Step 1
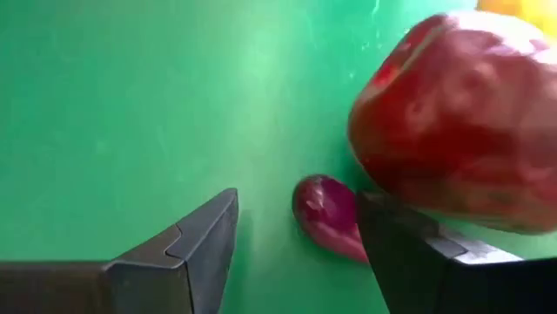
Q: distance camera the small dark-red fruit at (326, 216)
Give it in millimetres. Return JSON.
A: {"answer_mm": 120}
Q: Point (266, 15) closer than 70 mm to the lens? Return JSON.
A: {"answer": false}
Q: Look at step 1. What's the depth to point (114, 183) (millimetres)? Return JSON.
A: {"answer_mm": 130}
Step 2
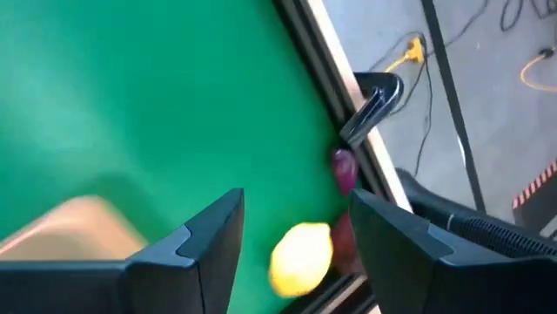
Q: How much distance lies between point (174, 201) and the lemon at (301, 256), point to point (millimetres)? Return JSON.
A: {"answer_mm": 121}
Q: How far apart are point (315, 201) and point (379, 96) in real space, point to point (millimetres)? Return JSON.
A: {"answer_mm": 119}
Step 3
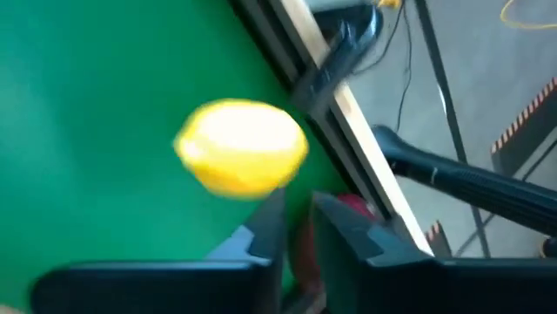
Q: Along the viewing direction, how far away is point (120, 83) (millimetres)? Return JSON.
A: {"answer_mm": 149}
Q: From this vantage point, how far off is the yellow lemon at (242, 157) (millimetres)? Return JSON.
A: {"answer_mm": 145}
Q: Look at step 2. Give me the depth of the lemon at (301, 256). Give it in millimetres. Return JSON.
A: {"answer_mm": 255}
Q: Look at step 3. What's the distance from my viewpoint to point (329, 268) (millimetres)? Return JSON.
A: {"answer_mm": 82}
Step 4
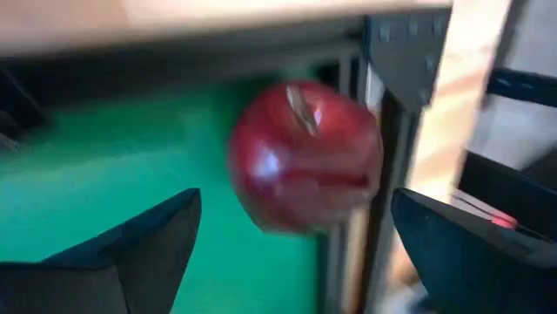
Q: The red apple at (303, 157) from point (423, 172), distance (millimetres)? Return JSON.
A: {"answer_mm": 196}
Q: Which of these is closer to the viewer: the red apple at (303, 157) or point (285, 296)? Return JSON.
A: {"answer": "red apple at (303, 157)"}
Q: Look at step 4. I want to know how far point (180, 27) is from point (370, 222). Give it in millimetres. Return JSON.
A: {"answer_mm": 202}
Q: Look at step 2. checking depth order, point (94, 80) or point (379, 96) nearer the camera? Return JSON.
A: {"answer": "point (94, 80)"}
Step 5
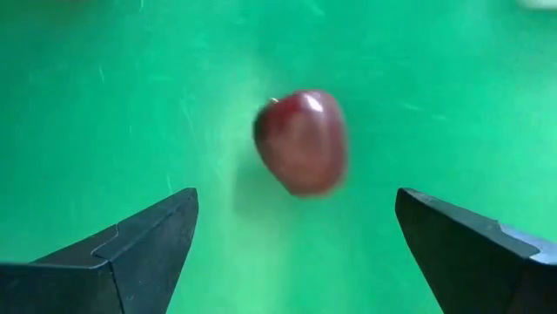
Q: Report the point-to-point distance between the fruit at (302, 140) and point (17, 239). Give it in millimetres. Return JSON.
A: {"answer_mm": 272}
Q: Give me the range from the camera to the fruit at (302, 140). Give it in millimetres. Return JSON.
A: {"answer_mm": 179}
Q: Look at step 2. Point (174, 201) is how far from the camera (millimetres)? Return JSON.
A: {"answer_mm": 235}
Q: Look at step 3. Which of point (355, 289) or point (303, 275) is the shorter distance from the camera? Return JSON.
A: {"answer": "point (355, 289)"}
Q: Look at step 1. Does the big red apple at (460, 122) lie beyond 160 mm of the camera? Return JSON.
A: {"answer": false}
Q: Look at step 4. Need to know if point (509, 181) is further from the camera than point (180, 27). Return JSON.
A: {"answer": true}
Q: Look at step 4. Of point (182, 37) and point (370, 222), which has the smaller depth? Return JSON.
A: {"answer": "point (182, 37)"}
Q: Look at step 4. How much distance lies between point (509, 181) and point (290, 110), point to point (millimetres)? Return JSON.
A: {"answer_mm": 494}
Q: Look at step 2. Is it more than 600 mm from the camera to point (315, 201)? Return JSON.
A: {"answer": false}
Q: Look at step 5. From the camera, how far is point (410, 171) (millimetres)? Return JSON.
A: {"answer_mm": 223}
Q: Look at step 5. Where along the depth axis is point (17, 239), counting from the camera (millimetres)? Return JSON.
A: {"answer_mm": 251}
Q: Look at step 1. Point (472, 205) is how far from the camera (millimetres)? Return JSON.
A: {"answer_mm": 87}
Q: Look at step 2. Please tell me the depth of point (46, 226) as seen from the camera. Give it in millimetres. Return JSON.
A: {"answer_mm": 201}
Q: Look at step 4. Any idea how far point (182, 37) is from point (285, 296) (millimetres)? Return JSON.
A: {"answer_mm": 204}
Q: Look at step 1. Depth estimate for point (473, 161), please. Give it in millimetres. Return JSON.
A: {"answer_mm": 80}
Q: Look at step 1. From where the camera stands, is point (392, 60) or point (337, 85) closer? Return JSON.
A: {"answer": "point (392, 60)"}
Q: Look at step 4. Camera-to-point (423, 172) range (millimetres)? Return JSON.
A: {"answer_mm": 264}
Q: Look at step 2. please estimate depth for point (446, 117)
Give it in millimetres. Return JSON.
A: {"answer_mm": 1618}
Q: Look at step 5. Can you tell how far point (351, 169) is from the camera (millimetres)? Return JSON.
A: {"answer_mm": 227}
